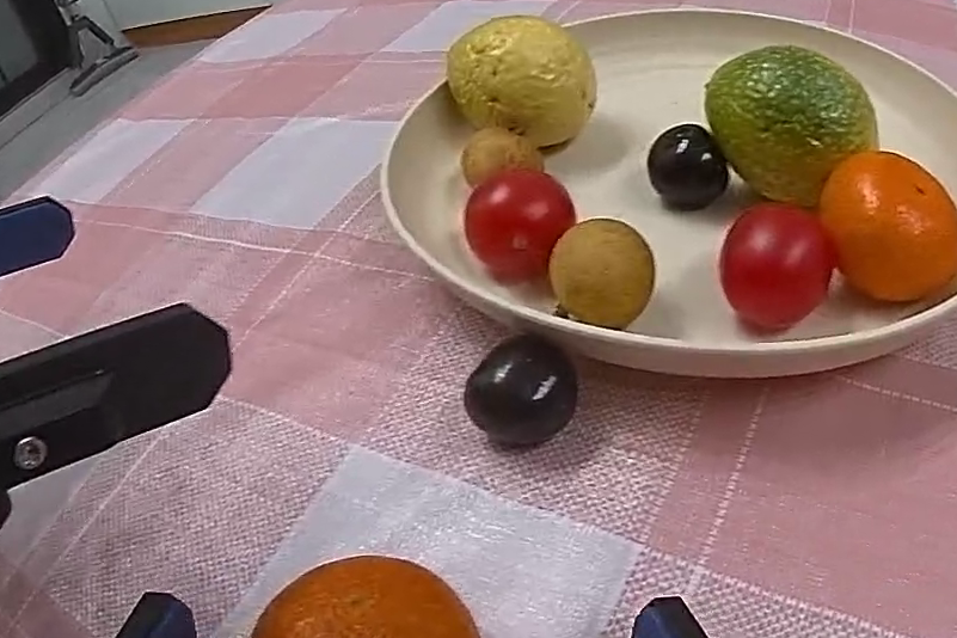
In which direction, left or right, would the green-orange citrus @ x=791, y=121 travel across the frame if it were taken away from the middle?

right

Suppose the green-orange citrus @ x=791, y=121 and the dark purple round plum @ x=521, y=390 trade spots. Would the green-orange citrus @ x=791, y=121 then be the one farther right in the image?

no

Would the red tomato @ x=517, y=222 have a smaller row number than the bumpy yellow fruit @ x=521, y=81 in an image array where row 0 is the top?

no

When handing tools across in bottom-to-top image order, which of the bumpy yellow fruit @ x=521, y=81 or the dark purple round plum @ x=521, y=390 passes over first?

the dark purple round plum

